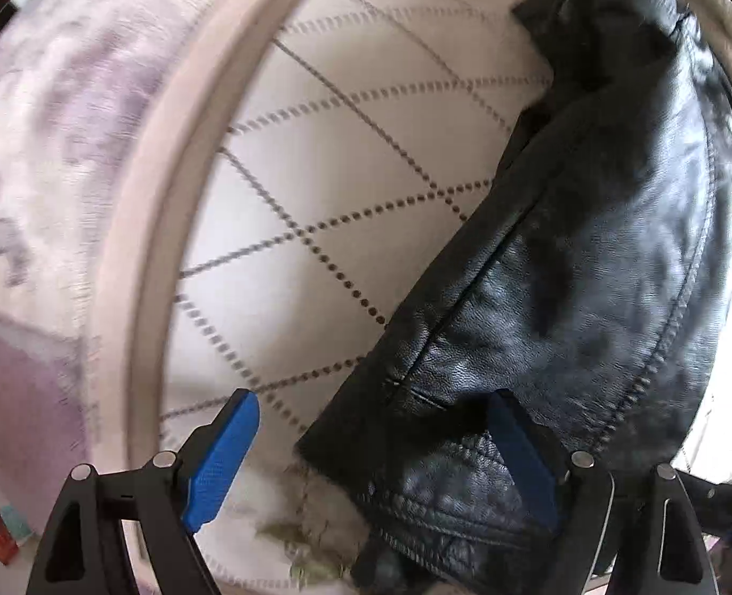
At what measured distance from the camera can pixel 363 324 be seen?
13.8 cm

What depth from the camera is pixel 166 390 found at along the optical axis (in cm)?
13.2

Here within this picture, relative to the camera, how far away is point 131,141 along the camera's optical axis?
13.4 cm

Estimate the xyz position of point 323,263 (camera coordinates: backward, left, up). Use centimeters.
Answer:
(-13.6, 1.8, 1.4)

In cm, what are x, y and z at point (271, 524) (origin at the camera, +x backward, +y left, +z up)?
(-12.3, 4.4, -10.6)

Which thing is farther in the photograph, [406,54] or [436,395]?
[406,54]

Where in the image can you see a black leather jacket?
(582, 281)

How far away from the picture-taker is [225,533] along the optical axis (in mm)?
114

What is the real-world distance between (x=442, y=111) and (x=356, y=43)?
62mm

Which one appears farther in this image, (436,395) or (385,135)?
(385,135)

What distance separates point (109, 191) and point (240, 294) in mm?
105

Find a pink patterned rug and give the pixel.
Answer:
(22, 206)

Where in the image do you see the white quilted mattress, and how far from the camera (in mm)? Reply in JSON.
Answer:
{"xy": [347, 163], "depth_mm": 137}

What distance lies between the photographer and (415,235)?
0.460 feet

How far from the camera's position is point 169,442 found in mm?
129

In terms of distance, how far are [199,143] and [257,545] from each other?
0.642ft

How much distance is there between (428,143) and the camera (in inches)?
5.53

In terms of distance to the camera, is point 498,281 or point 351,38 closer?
point 498,281

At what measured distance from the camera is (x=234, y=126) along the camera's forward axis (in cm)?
13.5
